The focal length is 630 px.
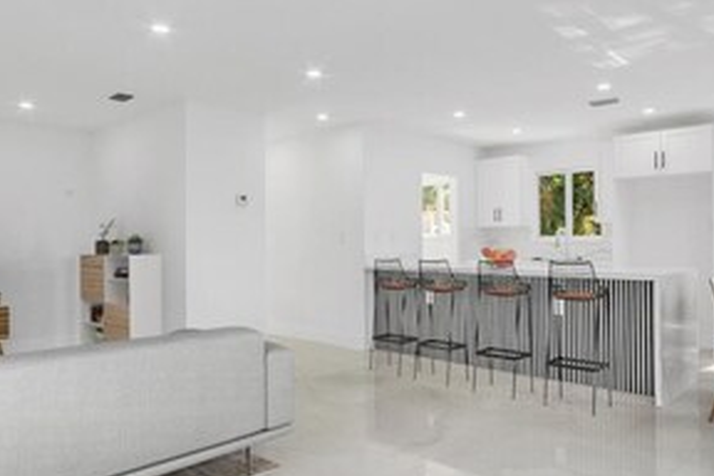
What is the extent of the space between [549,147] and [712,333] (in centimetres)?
304

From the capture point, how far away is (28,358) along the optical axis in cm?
261

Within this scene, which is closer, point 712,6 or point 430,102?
point 712,6

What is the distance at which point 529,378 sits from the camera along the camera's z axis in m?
5.45

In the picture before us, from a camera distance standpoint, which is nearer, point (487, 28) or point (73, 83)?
point (487, 28)

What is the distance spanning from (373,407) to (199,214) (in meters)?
2.65

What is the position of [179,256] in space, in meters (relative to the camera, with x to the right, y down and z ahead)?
(-1.71, 0.18, 6.07)

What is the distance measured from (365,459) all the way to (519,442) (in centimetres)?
100

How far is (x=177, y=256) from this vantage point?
6109 millimetres

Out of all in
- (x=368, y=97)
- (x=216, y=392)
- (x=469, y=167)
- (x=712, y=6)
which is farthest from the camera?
(x=469, y=167)

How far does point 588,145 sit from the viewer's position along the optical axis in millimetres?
8125

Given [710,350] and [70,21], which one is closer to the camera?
[70,21]

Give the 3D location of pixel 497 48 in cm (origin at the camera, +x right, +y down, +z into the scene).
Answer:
(101, -137, 458)

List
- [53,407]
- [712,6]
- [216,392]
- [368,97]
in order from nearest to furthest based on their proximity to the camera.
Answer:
[53,407]
[216,392]
[712,6]
[368,97]

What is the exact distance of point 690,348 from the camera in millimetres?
5404

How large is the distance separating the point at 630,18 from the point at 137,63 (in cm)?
354

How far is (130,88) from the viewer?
5639 mm

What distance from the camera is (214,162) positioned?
6.29 metres

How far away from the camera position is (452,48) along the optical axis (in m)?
4.57

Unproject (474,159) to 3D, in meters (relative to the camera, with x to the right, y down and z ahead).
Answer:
(1.67, -1.10, 8.93)

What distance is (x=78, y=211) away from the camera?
7.67m

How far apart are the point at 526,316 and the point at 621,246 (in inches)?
106

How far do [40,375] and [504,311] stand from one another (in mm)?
4136
